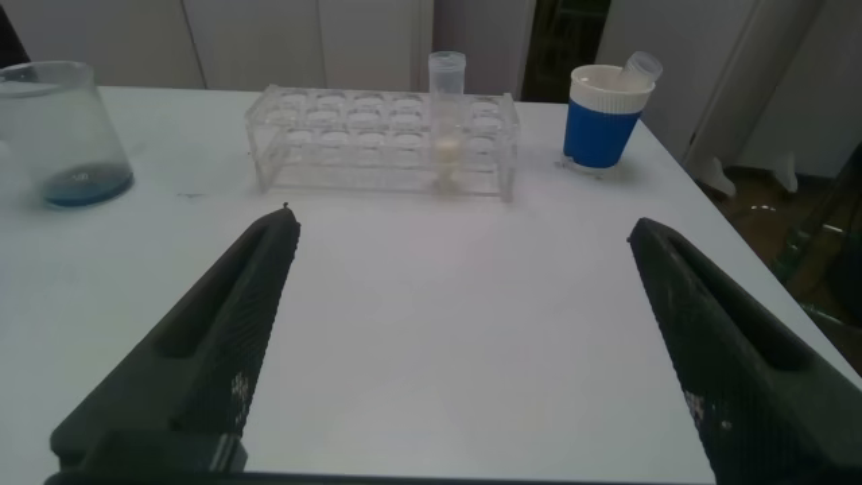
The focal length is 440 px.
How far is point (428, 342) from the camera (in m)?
0.285
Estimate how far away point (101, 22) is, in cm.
116.7
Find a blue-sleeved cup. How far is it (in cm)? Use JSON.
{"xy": [609, 99], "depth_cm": 39.8}
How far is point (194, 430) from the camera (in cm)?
7.1
